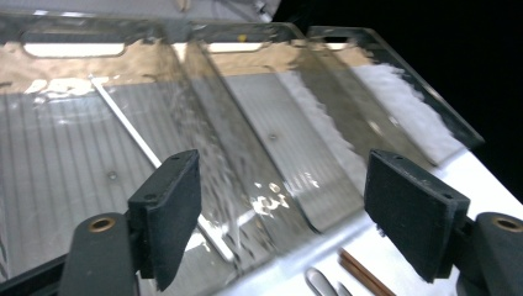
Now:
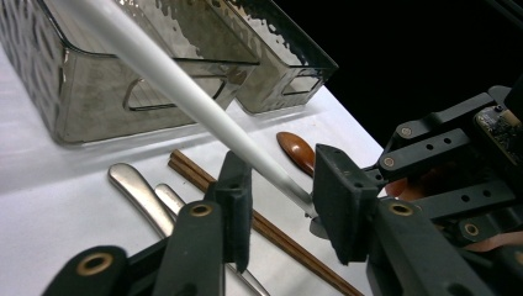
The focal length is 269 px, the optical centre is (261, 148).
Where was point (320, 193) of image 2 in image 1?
on the gripper
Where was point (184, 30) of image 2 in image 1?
[338, 125]
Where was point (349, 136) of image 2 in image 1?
[488, 200]
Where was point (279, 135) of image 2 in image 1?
hidden
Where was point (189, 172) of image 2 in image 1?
[355, 271]
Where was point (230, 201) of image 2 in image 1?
on the gripper
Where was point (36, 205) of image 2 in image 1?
out of view
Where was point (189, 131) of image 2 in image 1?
[347, 225]
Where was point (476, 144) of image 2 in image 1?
out of view
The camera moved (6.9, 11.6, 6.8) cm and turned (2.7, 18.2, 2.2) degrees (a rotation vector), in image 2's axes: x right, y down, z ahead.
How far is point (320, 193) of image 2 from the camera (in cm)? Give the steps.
Same point in image 1: it moves with the camera, so can't triangulate
Depth ≈ 9.8 cm
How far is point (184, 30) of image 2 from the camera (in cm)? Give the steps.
Same point in image 1: (338, 125)
Lens distortion: small
Corrected for the turn = (338, 125) rotated by (-2.7, -18.2, -2.2) degrees = (250, 137)
Shift in y = 137 − 30 = 107 px
Pixels from centre = 137 − 148 = -11 px
Depth = (focal length × move down − pixels from centre × move ahead) / shift = (269 × 11.6 − (-11) × 6.8) / 107 = (3120.4 − (-74.8)) / 107 = 3195.2 / 107 = 29.9 cm
